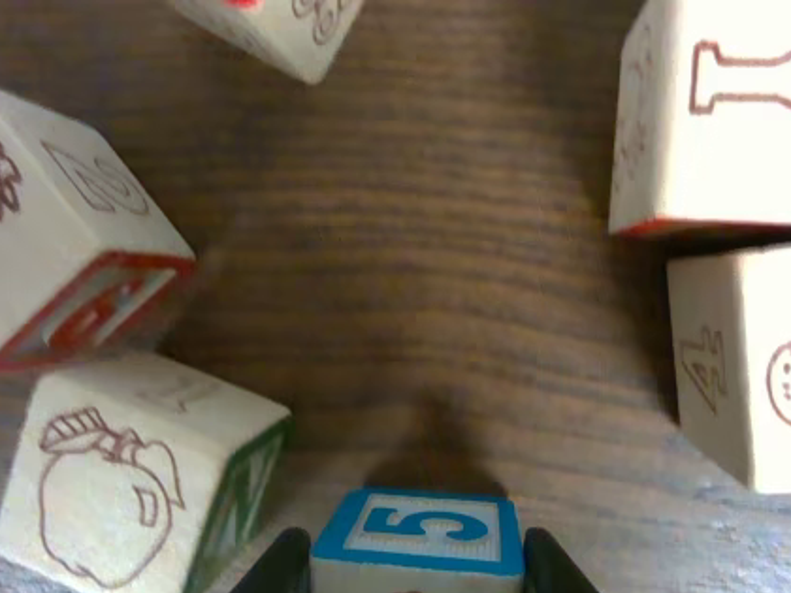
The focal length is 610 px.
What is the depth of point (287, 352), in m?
0.114
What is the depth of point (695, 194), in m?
0.074
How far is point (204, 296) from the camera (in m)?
0.115
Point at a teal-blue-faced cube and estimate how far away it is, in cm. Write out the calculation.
Pixel: (419, 563)
Edge pixels: (313, 582), (520, 582)
Apparent span = 520 - 313 = 207 px
Real span ≈ 2.8 cm
Depth = focal length × real span / apparent span = 610 × 2.8 / 207 = 8.3 cm
